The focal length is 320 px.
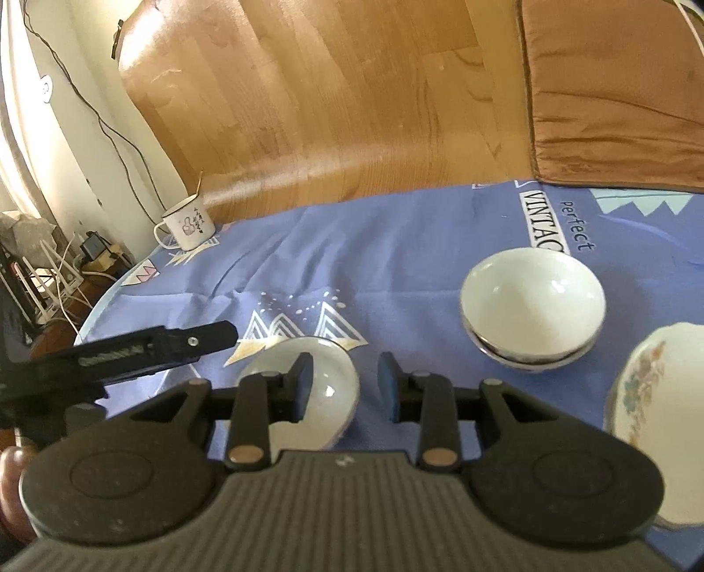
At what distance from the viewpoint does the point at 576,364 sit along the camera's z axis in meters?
0.163

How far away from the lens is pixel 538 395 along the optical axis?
162 millimetres

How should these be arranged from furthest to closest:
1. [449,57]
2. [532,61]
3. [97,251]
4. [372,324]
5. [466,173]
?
[97,251]
[466,173]
[449,57]
[532,61]
[372,324]

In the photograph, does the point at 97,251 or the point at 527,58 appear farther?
the point at 97,251

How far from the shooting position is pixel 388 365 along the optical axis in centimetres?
11.0

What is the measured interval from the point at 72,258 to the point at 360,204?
82.2cm

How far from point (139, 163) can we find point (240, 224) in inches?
16.22

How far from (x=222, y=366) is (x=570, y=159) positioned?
0.505 metres

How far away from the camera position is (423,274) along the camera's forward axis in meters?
0.291

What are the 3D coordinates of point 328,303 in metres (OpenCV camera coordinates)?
(-0.012, 0.020, 0.300)

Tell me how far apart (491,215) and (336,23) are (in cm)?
35.8

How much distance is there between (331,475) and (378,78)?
50.6 cm

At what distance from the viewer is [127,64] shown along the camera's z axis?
48.1 centimetres

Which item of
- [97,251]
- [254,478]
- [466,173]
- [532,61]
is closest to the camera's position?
[254,478]

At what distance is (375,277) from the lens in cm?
31.2

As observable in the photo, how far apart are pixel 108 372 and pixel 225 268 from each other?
1.110 ft

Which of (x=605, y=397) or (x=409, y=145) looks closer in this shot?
(x=605, y=397)

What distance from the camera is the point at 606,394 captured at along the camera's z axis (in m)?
0.138

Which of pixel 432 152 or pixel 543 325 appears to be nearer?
pixel 543 325

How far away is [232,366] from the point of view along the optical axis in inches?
11.00

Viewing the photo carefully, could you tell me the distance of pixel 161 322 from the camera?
1.302 feet

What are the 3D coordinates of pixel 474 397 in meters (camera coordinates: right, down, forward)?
(0.038, 0.033, 0.084)

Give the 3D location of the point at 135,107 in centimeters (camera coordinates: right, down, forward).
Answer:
(-48.9, -41.3, 57.6)
